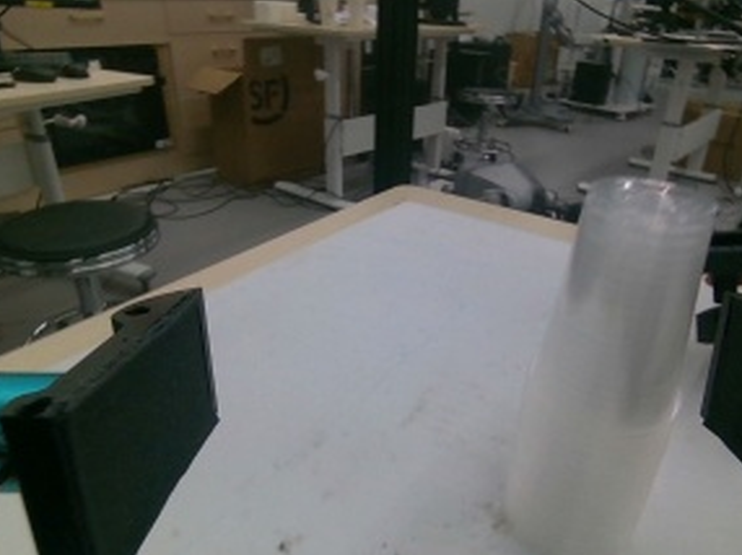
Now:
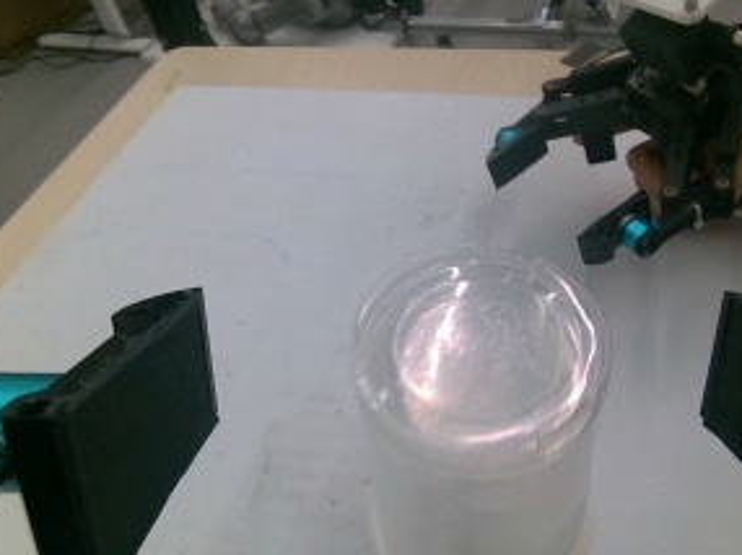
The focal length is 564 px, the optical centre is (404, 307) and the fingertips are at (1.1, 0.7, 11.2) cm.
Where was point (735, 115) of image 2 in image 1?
out of view
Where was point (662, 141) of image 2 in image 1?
out of view
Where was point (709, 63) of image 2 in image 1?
out of view
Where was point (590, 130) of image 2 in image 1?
[721, 273]
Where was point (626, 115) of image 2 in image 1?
out of view
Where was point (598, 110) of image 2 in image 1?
[729, 256]
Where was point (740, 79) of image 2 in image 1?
out of view
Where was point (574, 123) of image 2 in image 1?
[710, 263]
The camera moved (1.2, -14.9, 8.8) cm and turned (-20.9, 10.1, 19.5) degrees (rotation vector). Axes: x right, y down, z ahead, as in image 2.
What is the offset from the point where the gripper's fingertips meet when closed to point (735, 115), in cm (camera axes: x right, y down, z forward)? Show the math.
Match in image 1: out of view, so can't triangulate
Estimated depth ≈ 27.2 cm
Right of the camera ≈ 16.1 cm
Down from the camera ≈ -9.4 cm
Offset = (right, down, depth) - fingertips = (16.1, -9.4, 27.2) - (1.1, 0.7, 11.2) = (15.0, -10.1, 16.0) cm
If I closed now, would that point be between the fingertips? no
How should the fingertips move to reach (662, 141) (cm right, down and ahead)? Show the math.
Match in image 1: out of view, so can't triangulate
Estimated depth ≈ 29.1 cm
Right of the camera = (x - centre x) · depth / focal length = (662 - 404) · 29.1 / 564 = 13.3 cm
Down from the camera = (y - centre y) · depth / focal length = (141 - 307) · 29.1 / 564 = -8.6 cm
Offset = (right, down, depth) - fingertips = (13.3, -8.6, 29.1) - (1.1, 0.7, 11.2) = (12.2, -9.3, 17.9) cm
If I closed now, would that point be between the fingertips? no
